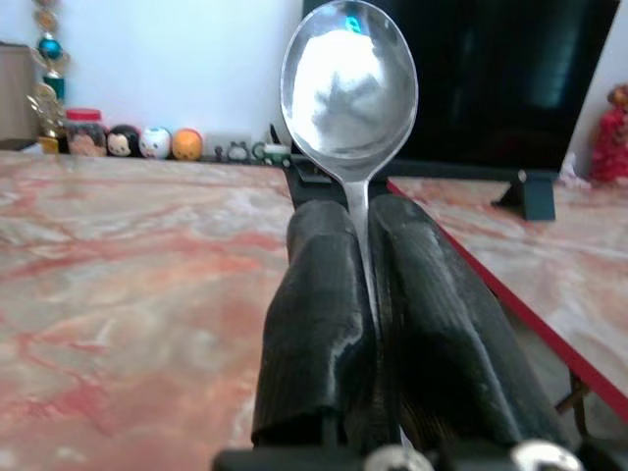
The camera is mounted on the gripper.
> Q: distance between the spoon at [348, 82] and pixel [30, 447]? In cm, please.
25.4 centimeters
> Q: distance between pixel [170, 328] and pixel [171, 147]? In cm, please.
120.6 centimeters
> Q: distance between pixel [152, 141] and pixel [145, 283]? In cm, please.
111.4 centimeters
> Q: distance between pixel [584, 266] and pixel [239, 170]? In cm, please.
60.3 centimeters
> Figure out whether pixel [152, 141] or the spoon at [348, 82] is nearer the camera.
the spoon at [348, 82]
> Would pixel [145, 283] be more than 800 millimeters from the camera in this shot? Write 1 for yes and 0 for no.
0
